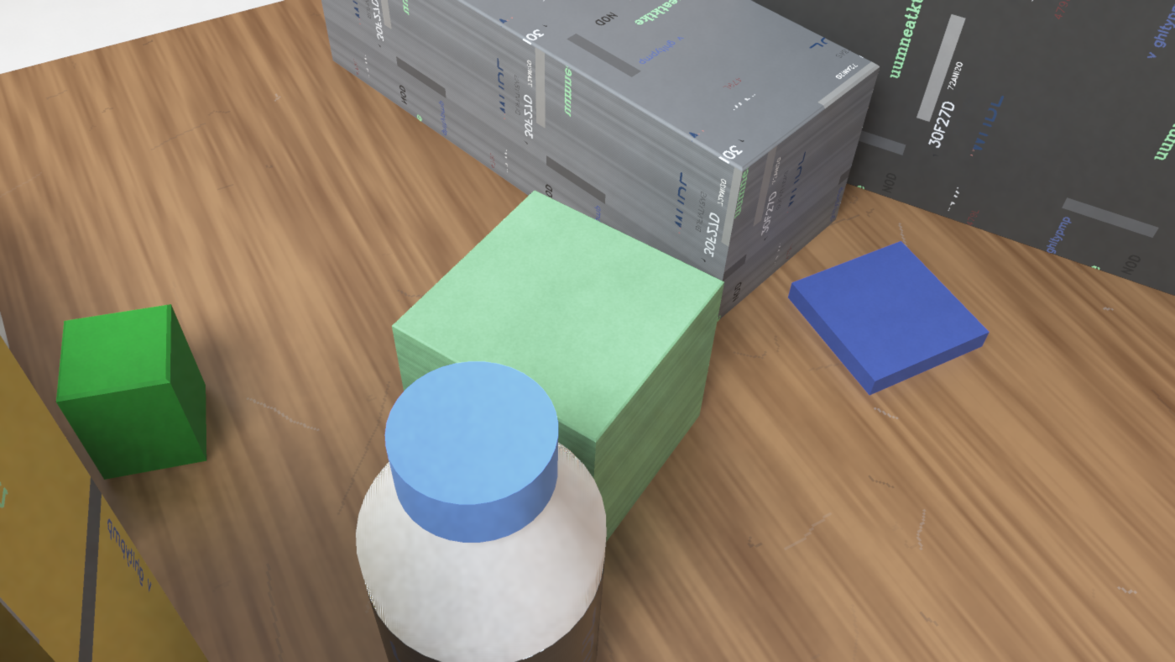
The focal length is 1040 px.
How far does the tile seen at (886, 317) lie from the point of view of this shot, in millimeters? Just the number.

334

The bottle seen at (482, 526) — depth, in millimeters? Just the number.

177

The tile seen at (886, 317) from the bottle seen at (482, 526), distance, in millimeters? Just the number.

198

Can you estimate how far the block seen at (578, 336) is from point (192, 379), in millimeters? Just the number.

121

